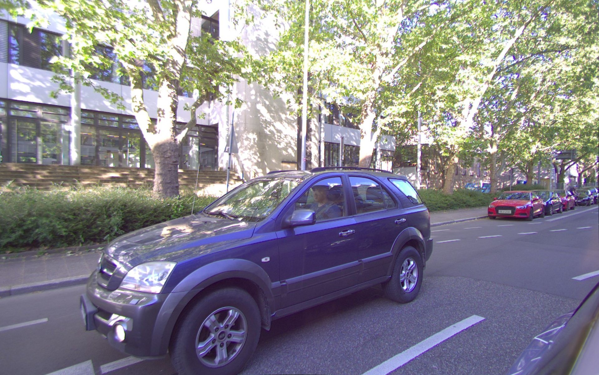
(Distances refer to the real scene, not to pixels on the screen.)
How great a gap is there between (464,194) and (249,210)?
20.3m

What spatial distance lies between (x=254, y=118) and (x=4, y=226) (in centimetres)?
1424

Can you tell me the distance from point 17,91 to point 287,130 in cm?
1439

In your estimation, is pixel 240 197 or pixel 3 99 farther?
pixel 3 99

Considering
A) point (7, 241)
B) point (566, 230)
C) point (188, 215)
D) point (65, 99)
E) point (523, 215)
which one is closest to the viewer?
point (188, 215)

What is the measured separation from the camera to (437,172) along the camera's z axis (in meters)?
49.7

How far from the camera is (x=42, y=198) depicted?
22.6 ft

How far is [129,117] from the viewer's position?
897 inches

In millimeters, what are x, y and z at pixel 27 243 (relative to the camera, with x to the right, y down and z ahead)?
(-5519, 1184, 6383)

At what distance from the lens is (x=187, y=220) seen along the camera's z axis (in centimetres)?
309

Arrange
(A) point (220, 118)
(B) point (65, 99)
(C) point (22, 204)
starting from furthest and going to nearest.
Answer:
(A) point (220, 118)
(B) point (65, 99)
(C) point (22, 204)

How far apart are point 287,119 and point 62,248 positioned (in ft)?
51.4

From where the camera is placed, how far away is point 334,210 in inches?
143

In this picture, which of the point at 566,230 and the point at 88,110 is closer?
the point at 566,230

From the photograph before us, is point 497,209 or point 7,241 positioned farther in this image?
point 497,209

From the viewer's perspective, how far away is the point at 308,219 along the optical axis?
3.89 m

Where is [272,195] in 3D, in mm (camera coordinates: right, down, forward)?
(-233, 116, 3180)

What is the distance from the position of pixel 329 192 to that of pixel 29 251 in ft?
20.8

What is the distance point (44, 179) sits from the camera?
12.1 meters

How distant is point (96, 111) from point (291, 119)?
11584 millimetres

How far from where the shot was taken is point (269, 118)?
64.4ft

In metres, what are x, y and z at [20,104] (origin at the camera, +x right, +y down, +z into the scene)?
(-14.43, -4.02, 16.26)

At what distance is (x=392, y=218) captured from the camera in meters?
3.89
